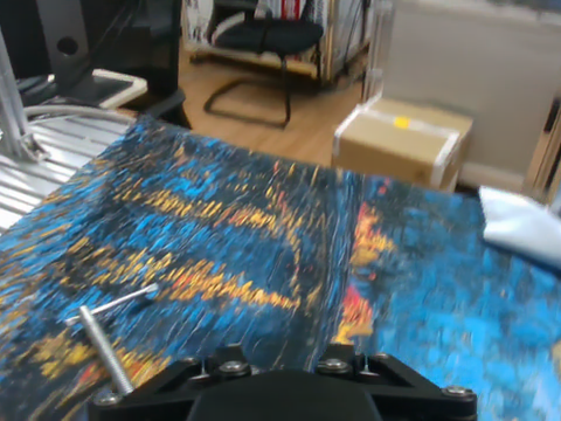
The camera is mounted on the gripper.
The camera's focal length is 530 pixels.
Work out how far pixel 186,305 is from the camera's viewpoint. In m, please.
0.599 m

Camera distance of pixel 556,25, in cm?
169.0 cm

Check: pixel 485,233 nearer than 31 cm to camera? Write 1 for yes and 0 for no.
0

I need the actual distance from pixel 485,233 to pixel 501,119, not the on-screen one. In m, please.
1.411 m

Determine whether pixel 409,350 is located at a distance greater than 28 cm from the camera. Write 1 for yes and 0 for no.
1

